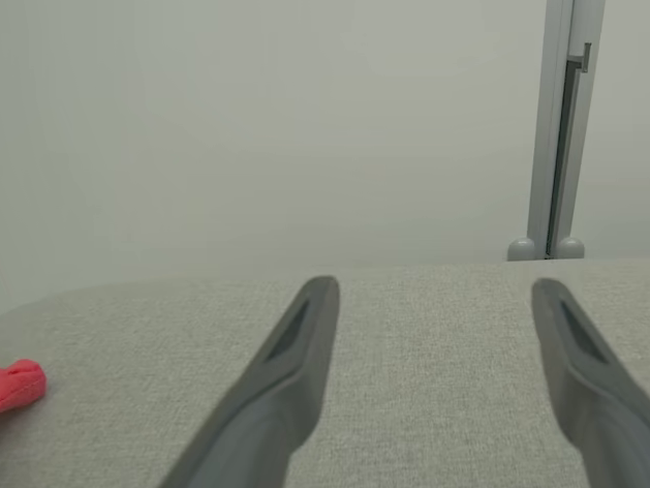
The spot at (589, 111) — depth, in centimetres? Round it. 59 cm
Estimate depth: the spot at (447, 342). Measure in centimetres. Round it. 30 cm
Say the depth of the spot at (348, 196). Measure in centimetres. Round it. 70 cm
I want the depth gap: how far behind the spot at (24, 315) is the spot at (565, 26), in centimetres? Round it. 10 cm
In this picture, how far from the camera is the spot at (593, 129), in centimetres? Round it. 59 cm
